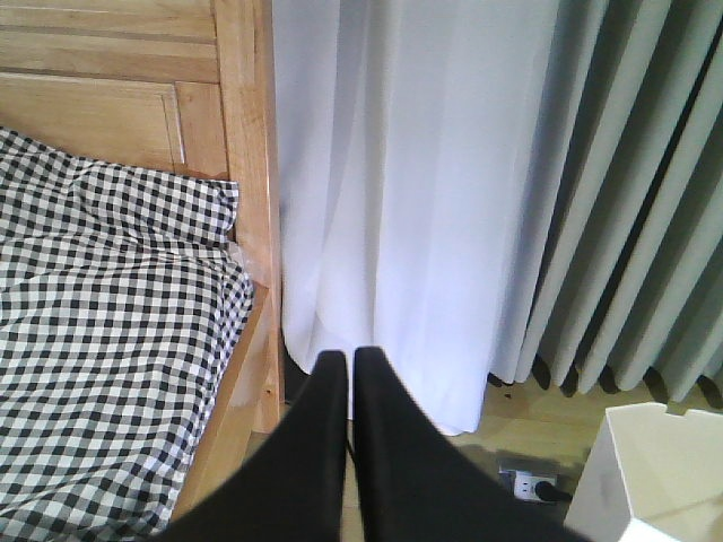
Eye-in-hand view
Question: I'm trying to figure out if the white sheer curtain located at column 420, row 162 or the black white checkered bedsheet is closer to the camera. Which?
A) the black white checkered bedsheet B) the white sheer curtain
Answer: A

